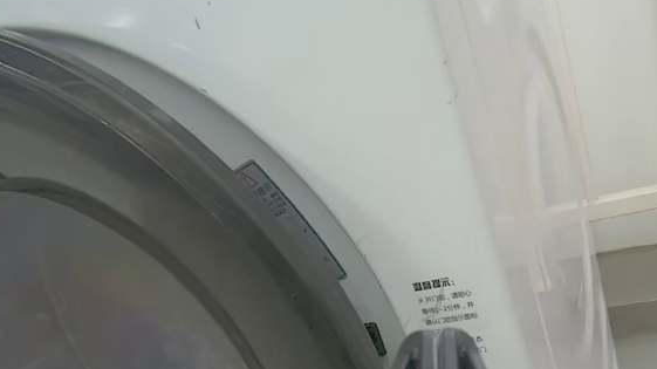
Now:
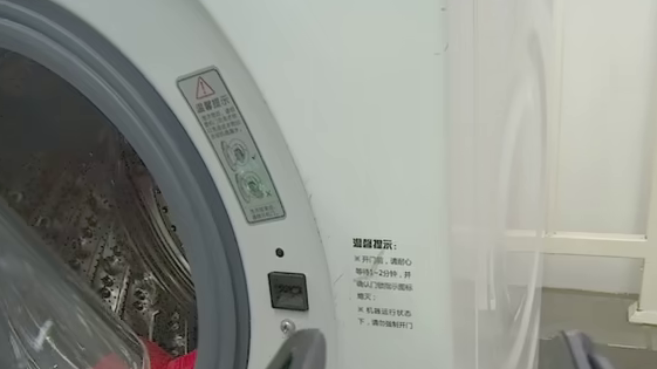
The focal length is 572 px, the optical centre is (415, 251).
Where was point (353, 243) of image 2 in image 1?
[413, 287]
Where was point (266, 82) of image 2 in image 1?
[301, 165]
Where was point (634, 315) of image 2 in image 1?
out of view
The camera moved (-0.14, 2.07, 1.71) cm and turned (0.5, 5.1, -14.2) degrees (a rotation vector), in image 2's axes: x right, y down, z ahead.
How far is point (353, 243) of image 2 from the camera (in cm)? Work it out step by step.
Match in image 1: (413, 287)
Lens distortion: small
Without the rotation = (413, 287) rotated by (-0.5, -5.1, 14.2) degrees = (353, 284)
Disparity in y = 284 − 243 = 41 px
Pixels from centre = 284 − 251 = 33 px
Depth = (focal length × move down − pixels from centre × move ahead) ÷ disparity = (572 × 2.07 − 33 × 1.71) ÷ 41 = (1184.04 − 56.43) ÷ 41 = 1127.61 ÷ 41 = 27.5 cm
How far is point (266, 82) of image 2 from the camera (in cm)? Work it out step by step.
Match in image 1: (301, 165)
Lens distortion: small
Without the rotation = (301, 165) rotated by (-0.5, -5.1, 14.2) degrees = (272, 136)
Disparity in y = 136 − 82 = 54 px
Pixels from centre = 136 − 251 = -115 px
Depth = (focal length × move down − pixels from centre × move ahead) ÷ disparity = (572 × 2.07 − (-115) × 1.71) ÷ 54 = (1184.04 − (-196.65)) ÷ 54 = 1380.69 ÷ 54 = 25.6 cm
